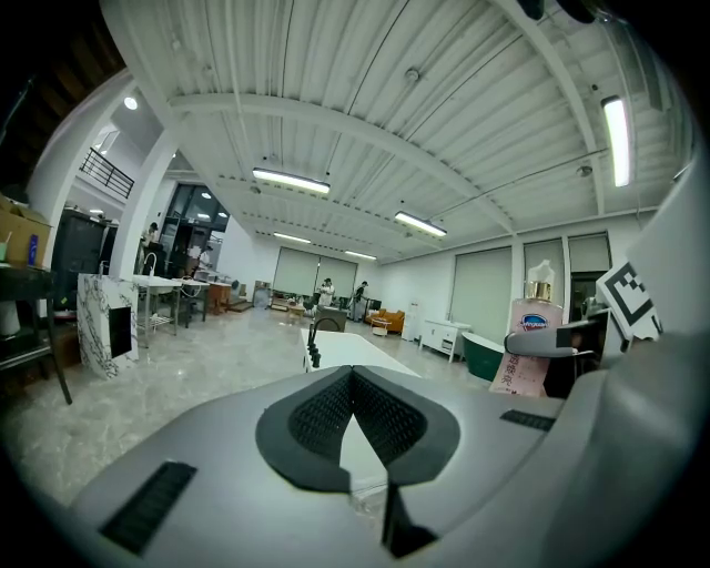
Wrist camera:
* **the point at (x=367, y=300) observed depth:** 625 centimetres
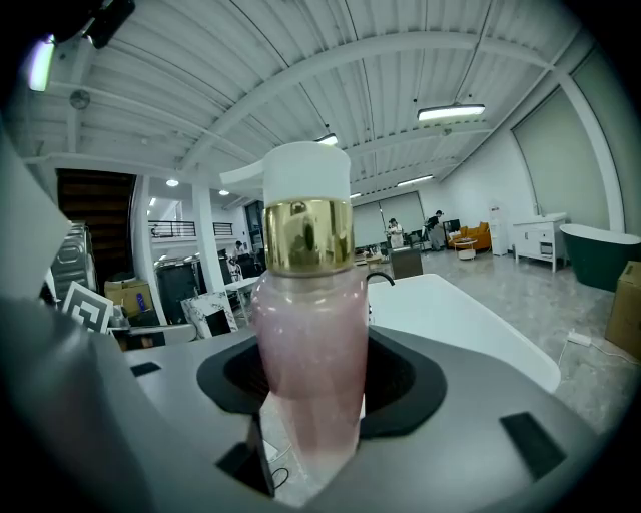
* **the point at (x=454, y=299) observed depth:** 78 centimetres
